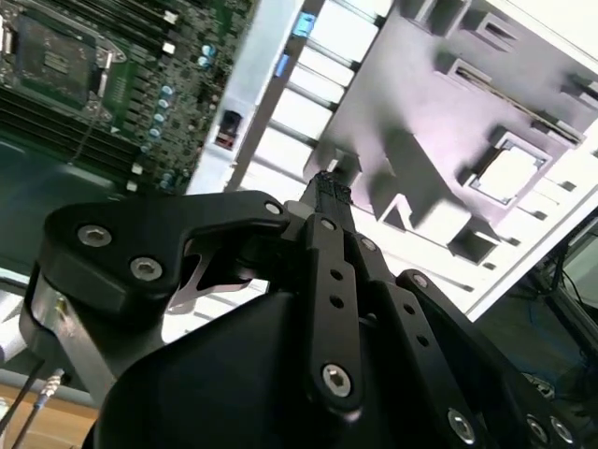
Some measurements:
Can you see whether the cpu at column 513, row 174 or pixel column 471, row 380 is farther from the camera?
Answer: The cpu at column 513, row 174.
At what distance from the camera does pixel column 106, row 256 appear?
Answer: 7.1 centimeters.
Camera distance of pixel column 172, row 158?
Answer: 35.3 centimeters.
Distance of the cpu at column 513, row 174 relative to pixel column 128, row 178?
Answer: 37.1 centimeters.
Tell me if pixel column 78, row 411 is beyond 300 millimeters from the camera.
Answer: Yes.
